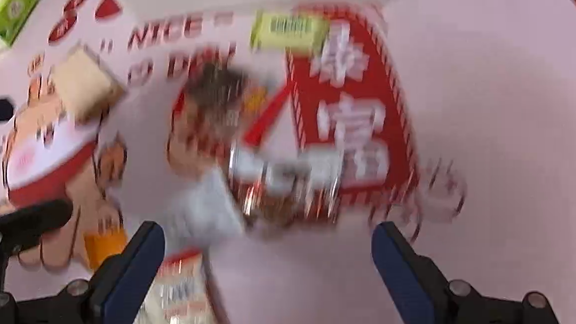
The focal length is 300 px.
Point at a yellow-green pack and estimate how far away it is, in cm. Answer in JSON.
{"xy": [289, 30], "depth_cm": 26.5}
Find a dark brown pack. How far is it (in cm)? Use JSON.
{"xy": [217, 98], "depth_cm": 23.8}
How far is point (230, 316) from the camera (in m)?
0.185
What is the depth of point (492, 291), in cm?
16.2
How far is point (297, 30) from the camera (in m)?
0.263
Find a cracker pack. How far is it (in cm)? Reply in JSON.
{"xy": [180, 312], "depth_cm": 17.5}
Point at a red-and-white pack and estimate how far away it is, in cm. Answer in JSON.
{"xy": [287, 183], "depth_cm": 20.5}
